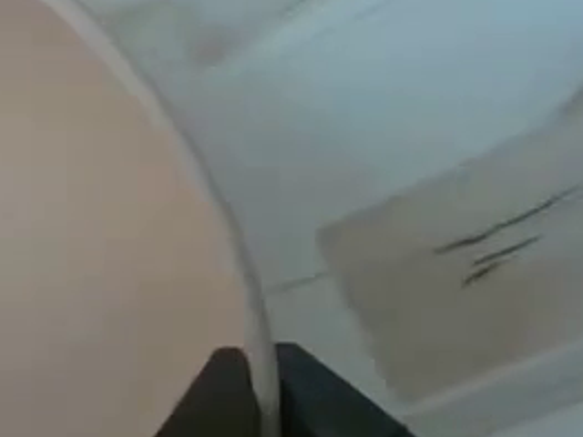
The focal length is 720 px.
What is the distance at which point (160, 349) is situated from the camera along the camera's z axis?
12.3cm

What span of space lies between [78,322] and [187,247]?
26mm

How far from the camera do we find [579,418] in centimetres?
16.6

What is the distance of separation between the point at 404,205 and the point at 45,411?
8.8cm

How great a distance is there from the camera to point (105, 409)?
0.414 feet

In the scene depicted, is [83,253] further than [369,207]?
No

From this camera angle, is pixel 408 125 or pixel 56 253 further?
pixel 408 125

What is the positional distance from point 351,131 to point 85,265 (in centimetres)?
7.0

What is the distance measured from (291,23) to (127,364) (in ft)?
0.277

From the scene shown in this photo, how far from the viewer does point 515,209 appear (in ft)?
0.534

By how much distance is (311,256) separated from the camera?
16.9cm

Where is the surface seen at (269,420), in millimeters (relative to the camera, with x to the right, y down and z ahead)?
(-3, 24, 85)

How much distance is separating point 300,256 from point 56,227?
0.064 metres

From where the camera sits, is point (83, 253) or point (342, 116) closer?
point (83, 253)

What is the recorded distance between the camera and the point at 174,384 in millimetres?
122

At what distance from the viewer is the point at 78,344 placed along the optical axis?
0.415 feet

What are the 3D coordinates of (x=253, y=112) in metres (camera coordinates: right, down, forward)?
(-0.009, -0.024, 0.167)

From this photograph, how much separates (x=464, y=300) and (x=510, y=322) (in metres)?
0.011

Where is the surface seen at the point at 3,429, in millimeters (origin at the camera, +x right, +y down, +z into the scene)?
(-55, 40, 129)

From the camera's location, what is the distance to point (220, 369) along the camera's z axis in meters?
0.095

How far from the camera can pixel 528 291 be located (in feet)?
0.540
